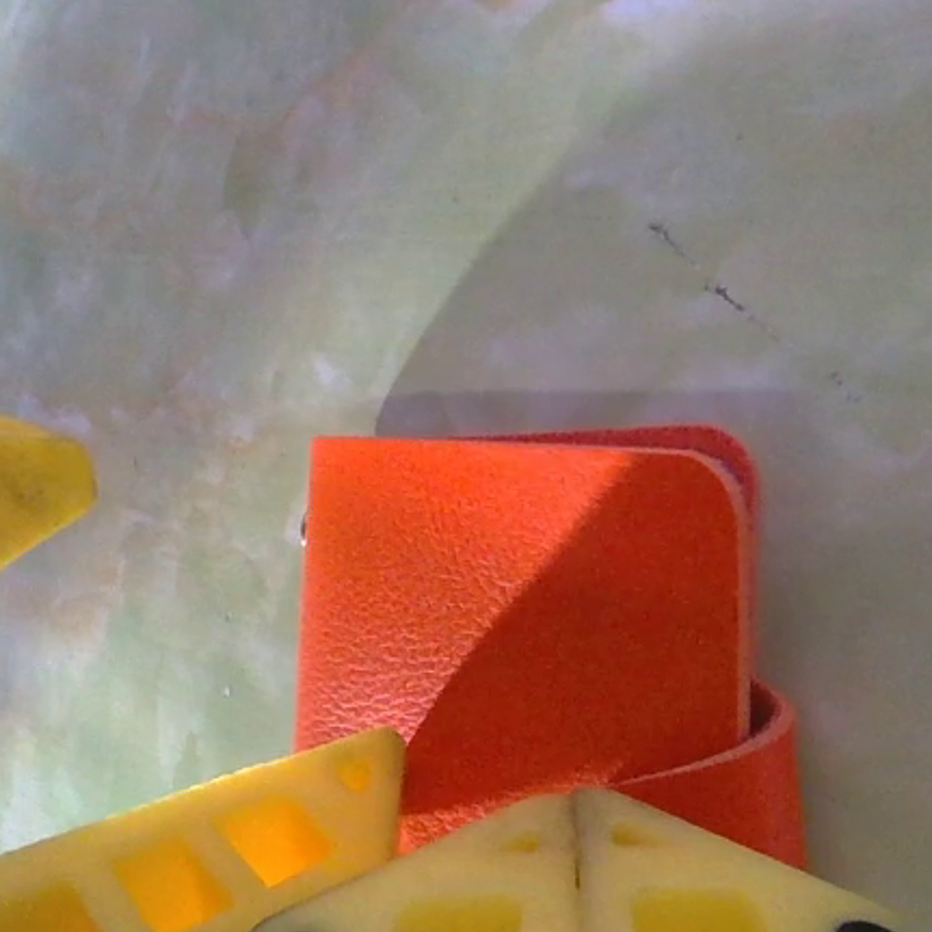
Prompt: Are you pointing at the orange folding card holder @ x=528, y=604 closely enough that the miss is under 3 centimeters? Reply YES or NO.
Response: YES

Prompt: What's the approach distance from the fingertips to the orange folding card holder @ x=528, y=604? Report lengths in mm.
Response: 19 millimeters

